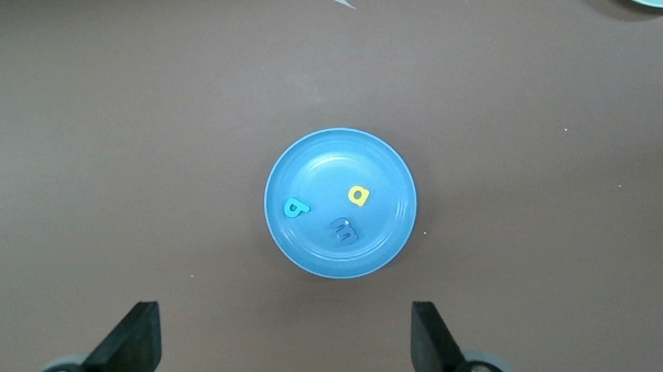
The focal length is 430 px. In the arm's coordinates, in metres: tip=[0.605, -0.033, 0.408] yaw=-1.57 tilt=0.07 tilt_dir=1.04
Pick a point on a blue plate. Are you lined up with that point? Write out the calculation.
Blue plate: pixel (340, 188)
Spot straight below the gripper: (325, 180)
Error right in the image ≈ 0.020 m
Error up in the image ≈ -0.012 m
Image right, in the arm's axes = (cos(yaw), sin(yaw)) = (cos(-1.57), sin(-1.57)) = (0.001, -1.000)
Image up, in the arm's axes = (-sin(yaw), cos(yaw)) = (1.000, 0.001)
Move = error right × image right + error up × image up = 0.020 × (0.001, -1.000) + (-0.012) × (1.000, 0.001) = (-0.012, -0.020) m
New position = tip + move = (0.605, -0.033) + (-0.012, -0.020) = (0.593, -0.053) m
Length of the move = √((-0.012)² + (-0.020)²) = 0.023 m
Lined up (within 0.02 m)? 0.023 ≥ 0.02, so no
